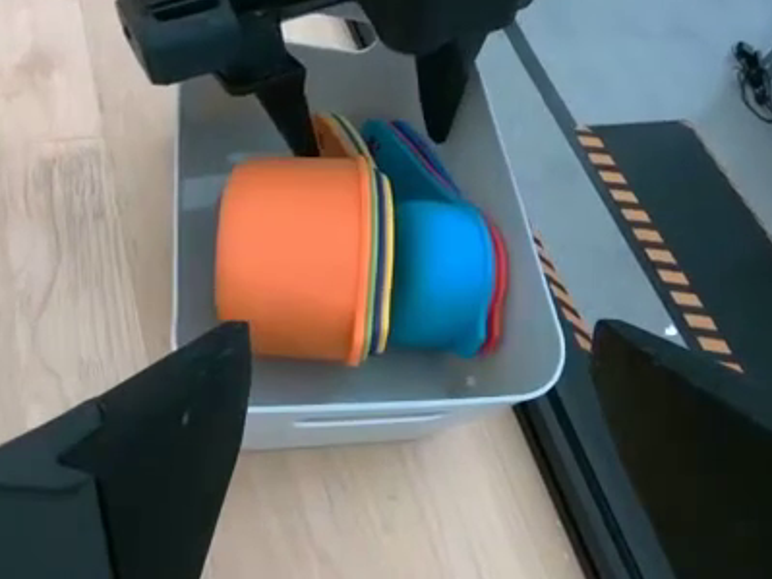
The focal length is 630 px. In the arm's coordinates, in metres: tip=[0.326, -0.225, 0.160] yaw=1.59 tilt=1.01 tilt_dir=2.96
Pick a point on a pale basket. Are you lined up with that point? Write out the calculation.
Pale basket: at (316, 409)
Spot straight below the gripper: (253, 527)
Gap right in the picture ≈ 0.006 m
Gap up in the picture ≈ 0.023 m
Picture right, in the arm's axes = (cos(yaw), sin(yaw)) = (cos(1.59), sin(1.59)) = (-0.019, 1.000)
Picture up, in the arm's axes = (-sin(yaw), cos(yaw)) = (-1.000, -0.019)
Move = gap right × picture right + gap up × picture up = 0.006 × (-0.019, 1.000) + 0.023 × (-1.000, -0.019) = (-0.023, 0.006) m
Target = tip + move = (0.326, -0.225) + (-0.023, 0.006) = (0.303, -0.219) m
Distance to move = √((-0.023)² + 0.006²) = 0.024 m
Lined up (within 0.02 m)? 0.024 ≥ 0.02, so no
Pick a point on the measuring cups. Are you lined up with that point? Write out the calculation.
Measuring cups: at (316, 254)
Spot straight below the gripper: (253, 527)
Gap right in the picture ≈ 0.002 m
Gap up in the picture ≈ 0.078 m
Picture right, in the arm's axes = (cos(yaw), sin(yaw)) = (cos(1.59), sin(1.59)) = (-0.019, 1.000)
Picture up, in the arm's axes = (-sin(yaw), cos(yaw)) = (-1.000, -0.019)
Move = gap right × picture right + gap up × picture up = 0.002 × (-0.019, 1.000) + 0.078 × (-1.000, -0.019) = (-0.078, 0.001) m
Target = tip + move = (0.326, -0.225) + (-0.078, 0.001) = (0.248, -0.224) m
Distance to move = √((-0.078)² + 0.001²) = 0.078 m
Lined up (within 0.02 m)? 0.078 ≥ 0.02, so no
